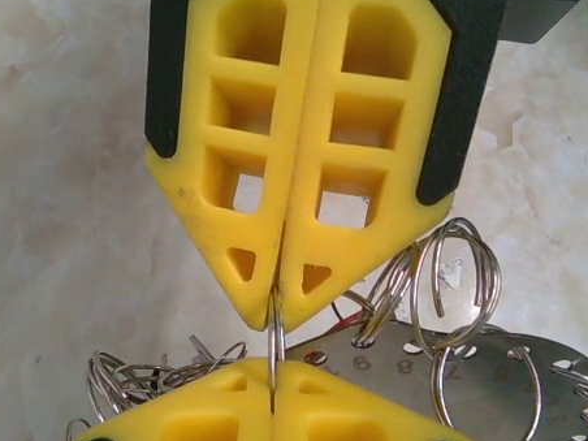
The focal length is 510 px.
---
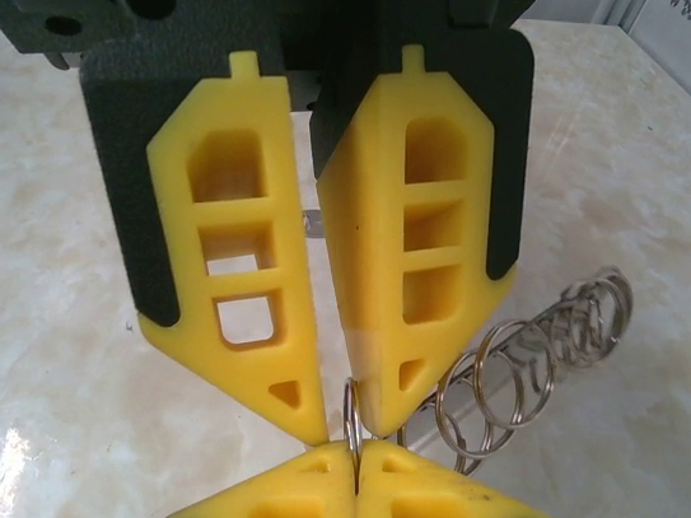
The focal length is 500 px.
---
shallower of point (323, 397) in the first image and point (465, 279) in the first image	Point (323, 397) in the first image.
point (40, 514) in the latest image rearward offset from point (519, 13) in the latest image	9.4 cm.
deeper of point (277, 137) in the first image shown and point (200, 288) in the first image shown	Point (200, 288) in the first image shown.
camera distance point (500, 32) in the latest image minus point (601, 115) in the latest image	-40.3 cm.
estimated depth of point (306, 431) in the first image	7.0 cm.
